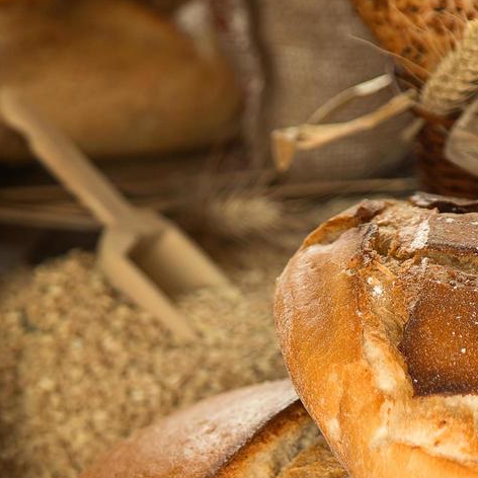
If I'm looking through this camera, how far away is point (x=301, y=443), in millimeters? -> 644 millimeters
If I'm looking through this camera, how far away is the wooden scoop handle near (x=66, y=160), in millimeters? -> 850 millimeters
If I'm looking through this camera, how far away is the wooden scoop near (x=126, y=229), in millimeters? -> 848 millimeters
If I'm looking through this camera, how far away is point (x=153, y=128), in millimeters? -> 1003 millimeters
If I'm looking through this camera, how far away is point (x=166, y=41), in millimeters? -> 994 millimeters
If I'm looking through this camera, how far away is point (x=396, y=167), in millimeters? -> 996 millimeters
